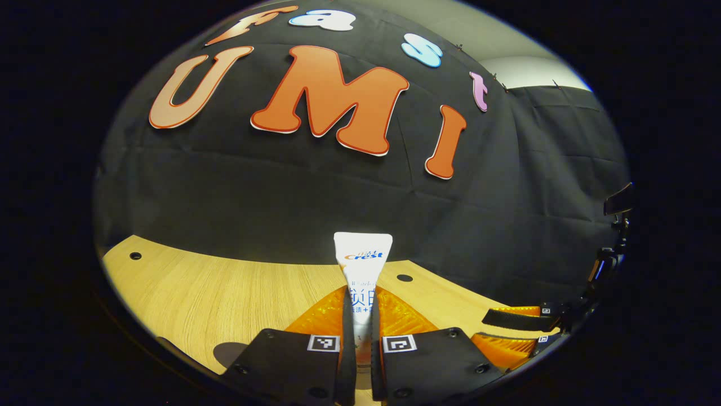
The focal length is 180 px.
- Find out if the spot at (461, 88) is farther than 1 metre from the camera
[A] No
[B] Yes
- A
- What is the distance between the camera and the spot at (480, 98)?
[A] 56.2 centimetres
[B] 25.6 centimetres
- A
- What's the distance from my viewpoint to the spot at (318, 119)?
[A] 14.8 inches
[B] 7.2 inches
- A
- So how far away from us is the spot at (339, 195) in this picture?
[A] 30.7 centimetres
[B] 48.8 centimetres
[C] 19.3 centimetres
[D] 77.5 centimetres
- B
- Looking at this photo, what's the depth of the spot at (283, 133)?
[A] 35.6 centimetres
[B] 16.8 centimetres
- A
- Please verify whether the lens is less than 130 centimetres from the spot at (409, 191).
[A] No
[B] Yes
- B
